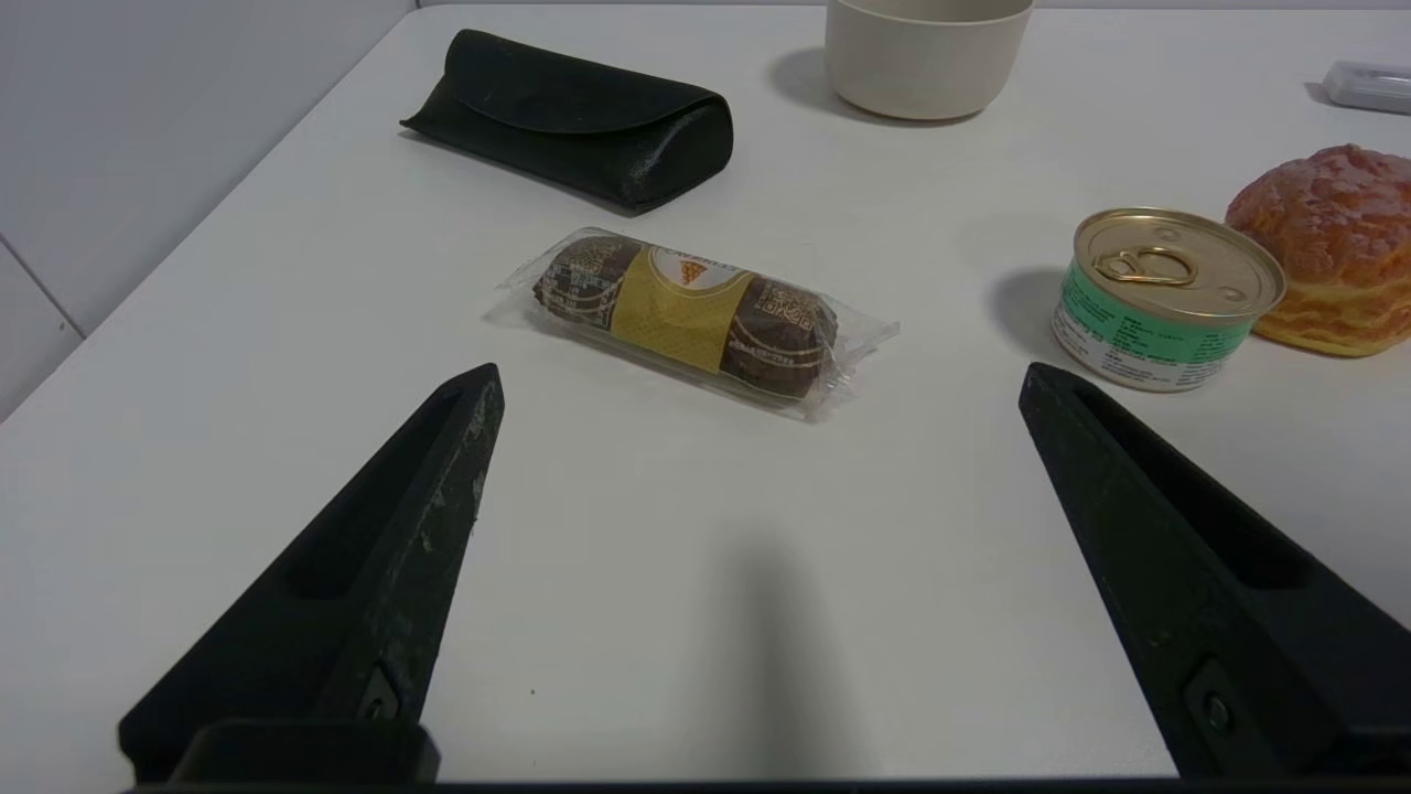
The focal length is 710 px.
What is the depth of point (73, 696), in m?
0.179
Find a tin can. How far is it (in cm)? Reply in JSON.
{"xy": [1173, 282], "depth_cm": 23.6}
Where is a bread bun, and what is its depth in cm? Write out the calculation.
Position in the image: (1320, 211)
Edges: (1318, 152), (1318, 351)
Size in pixels = 351 - 152 = 199 px
Actual size ≈ 7.0 cm
Distance from the camera = focal length * actual size / size in pixels = 710 * 7.0 / 199 = 25.0 cm
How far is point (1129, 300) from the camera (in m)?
0.230
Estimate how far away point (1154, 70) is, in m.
0.450
